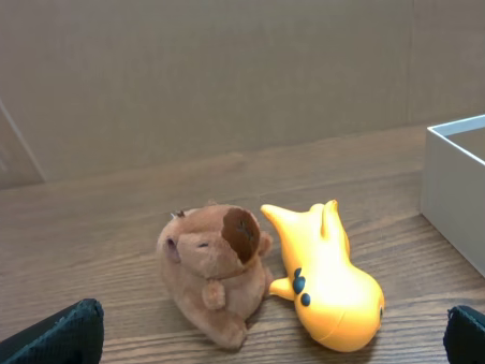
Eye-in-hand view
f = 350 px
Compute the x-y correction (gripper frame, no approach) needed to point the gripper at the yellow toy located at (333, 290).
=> Right by 4 cm, down by 9 cm.
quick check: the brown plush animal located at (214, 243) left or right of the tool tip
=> Left.
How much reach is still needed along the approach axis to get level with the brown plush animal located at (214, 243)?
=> Approximately 13 cm.
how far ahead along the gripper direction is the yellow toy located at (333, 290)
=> Approximately 11 cm.
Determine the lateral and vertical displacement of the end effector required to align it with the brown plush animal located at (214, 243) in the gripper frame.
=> Left by 4 cm, down by 7 cm.
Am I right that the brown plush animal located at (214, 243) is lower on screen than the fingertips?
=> No.
